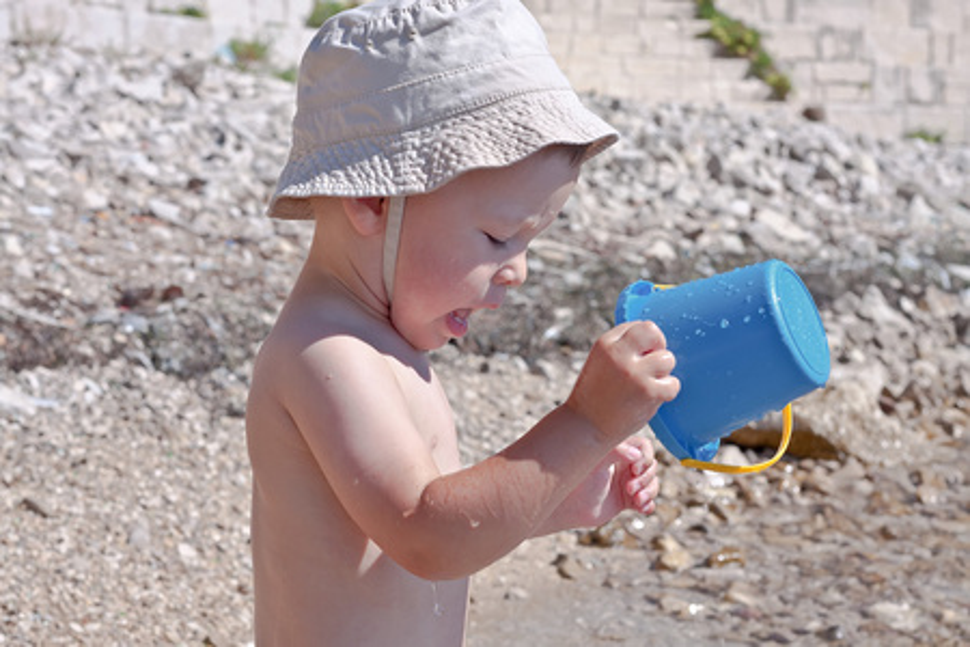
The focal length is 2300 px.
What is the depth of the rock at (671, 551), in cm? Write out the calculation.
Opposite edges: (654, 562), (694, 562)
Real span ≈ 4.4 cm
Apparent span = 694 - 654 = 40 px
Depth = focal length · real span / apparent span = 2300 · 4.4 / 40 = 253.0 cm
